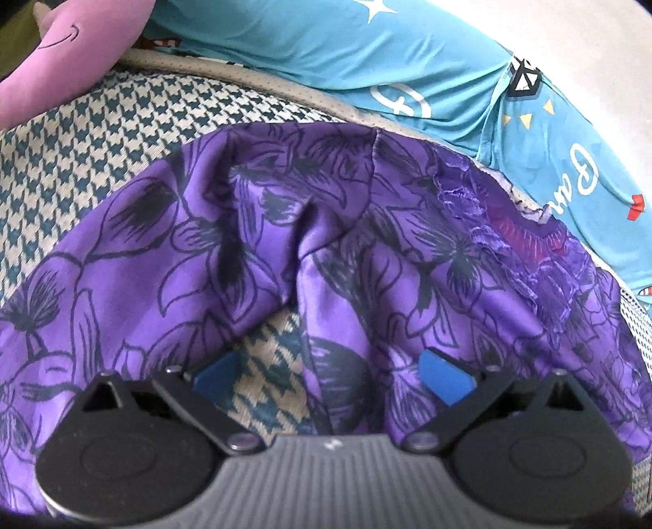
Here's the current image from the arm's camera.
With point (141, 334) as zero, what's the depth of the turquoise printed fabric at (366, 61), in inches? Number only.
6.1
What's the z-distance of point (380, 69) from the camera, in inches? Number only.
11.3
What's the as-the-crow-flies distance from the turquoise printed fabric at (366, 61) to point (457, 514), in inches? Number only.
15.1
What's the range from the camera to point (327, 333), in inches? Number only.
5.6
How far back from point (457, 514) is point (286, 445) along the optical axis, in inches? Number only.
0.9
What distance is point (204, 413) from the camera at, in inches? Number only.
2.8
For this image, determine the depth of point (349, 355). I need it in inches. Number only.
5.5
